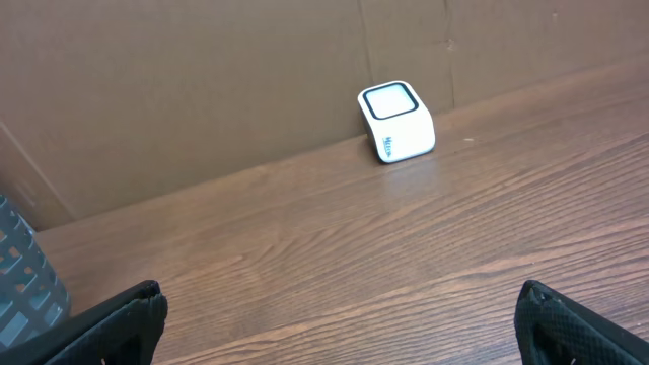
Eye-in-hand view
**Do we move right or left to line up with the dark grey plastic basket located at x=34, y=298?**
left

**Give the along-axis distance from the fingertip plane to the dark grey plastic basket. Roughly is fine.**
151 mm

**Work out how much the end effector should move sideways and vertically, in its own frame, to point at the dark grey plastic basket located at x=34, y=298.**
268 mm to the left; 155 mm down

